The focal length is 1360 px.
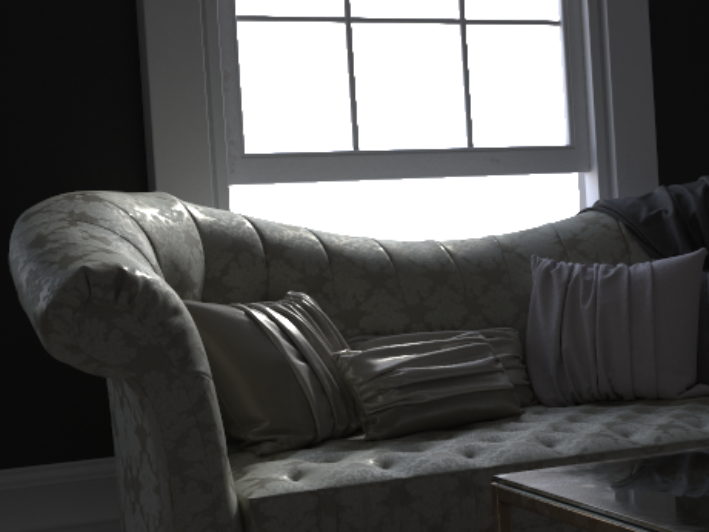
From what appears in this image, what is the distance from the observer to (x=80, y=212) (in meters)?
3.32

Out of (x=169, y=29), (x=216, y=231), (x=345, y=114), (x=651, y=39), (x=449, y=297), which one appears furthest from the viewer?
(x=651, y=39)

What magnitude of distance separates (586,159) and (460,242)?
91 cm

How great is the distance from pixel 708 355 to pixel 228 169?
5.50 feet

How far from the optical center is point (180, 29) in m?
4.43

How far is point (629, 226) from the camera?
433 centimetres

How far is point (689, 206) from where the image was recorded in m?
4.37

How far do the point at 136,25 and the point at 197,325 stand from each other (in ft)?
4.67

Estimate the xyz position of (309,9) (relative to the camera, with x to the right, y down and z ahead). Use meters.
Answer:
(-0.15, -0.87, 4.68)

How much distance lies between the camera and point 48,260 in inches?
117

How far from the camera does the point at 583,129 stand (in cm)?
497

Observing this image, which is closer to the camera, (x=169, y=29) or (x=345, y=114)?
(x=169, y=29)

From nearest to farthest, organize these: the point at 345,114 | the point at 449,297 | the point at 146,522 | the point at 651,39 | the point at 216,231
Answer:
the point at 146,522
the point at 216,231
the point at 449,297
the point at 345,114
the point at 651,39

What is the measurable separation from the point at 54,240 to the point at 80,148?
1.44 meters

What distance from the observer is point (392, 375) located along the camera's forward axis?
348 cm

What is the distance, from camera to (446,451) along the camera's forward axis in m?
3.21

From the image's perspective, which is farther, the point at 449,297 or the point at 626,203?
the point at 626,203

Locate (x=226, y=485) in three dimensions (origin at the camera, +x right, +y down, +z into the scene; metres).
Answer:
(-0.27, 0.46, 2.92)

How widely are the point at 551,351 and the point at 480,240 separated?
53 centimetres

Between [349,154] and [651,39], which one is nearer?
[349,154]

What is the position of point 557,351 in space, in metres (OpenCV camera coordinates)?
(0.59, 0.25, 3.94)

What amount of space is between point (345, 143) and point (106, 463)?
4.32 ft

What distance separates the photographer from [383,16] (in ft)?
15.6
